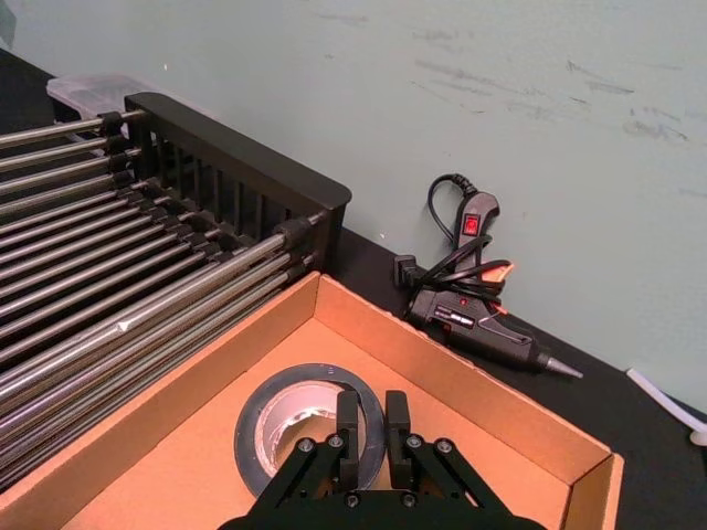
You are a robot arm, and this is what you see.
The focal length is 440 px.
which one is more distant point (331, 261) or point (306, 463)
point (331, 261)
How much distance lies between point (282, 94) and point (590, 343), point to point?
about 32.6 centimeters
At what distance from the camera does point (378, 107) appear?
about 33.4 centimeters
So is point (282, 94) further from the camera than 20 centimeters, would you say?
yes
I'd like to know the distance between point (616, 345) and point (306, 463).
about 26.4 centimeters
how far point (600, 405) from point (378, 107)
about 26.7 centimeters
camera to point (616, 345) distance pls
about 31.3 centimeters
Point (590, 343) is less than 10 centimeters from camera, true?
no
